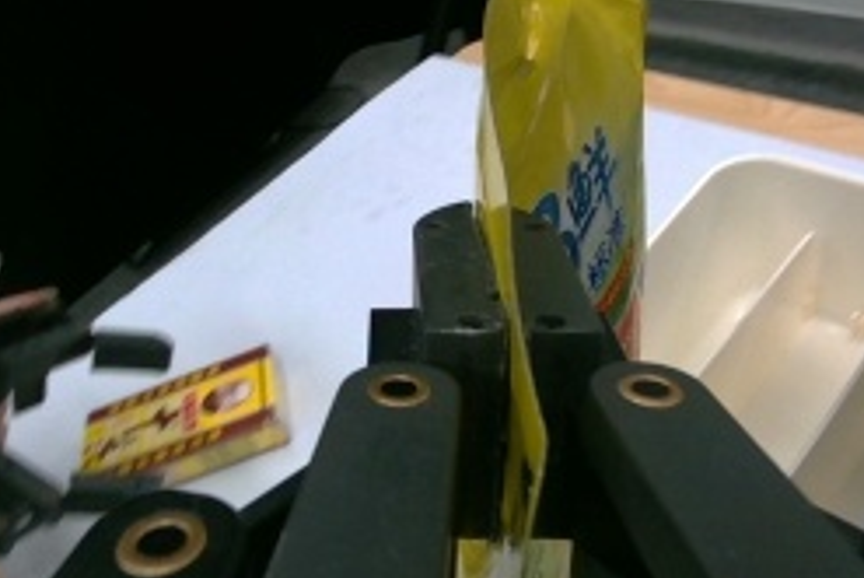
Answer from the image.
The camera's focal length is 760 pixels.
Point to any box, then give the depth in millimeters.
x=183, y=418, 431 millimeters

